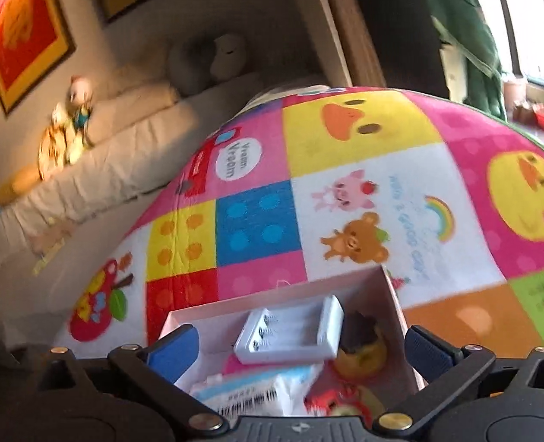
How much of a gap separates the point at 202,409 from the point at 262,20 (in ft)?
4.25

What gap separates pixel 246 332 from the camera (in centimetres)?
23.8

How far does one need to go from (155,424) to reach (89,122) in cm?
145.3

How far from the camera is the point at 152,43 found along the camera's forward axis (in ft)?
3.77

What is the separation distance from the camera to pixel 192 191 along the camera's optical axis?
0.44 meters

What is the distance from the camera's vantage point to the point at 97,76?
4.051 feet

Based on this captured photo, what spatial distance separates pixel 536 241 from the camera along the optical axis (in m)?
0.27

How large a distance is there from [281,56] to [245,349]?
115.4 cm

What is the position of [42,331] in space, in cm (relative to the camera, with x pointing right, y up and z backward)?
(-79.7, -35.0, -84.9)

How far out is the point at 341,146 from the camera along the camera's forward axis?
0.40 m

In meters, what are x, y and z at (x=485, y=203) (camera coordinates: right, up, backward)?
(0.241, 0.025, -0.307)

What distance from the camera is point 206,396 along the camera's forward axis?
0.604ft

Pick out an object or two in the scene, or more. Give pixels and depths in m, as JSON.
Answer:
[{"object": "white barcoded packet", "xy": [252, 395], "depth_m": 0.171}, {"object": "yellow toy", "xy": [361, 347], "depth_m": 0.210}, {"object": "red toy", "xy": [334, 403], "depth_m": 0.192}, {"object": "beige sofa", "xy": [93, 166], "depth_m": 1.229}, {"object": "open box", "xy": [390, 296], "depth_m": 0.212}, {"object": "stuffed toy", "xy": [76, 110], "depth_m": 1.289}]

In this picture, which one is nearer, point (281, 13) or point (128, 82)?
point (281, 13)

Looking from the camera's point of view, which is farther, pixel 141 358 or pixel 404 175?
pixel 404 175

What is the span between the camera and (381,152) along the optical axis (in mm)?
375

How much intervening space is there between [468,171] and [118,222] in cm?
107.7

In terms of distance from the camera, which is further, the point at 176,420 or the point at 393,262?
the point at 393,262
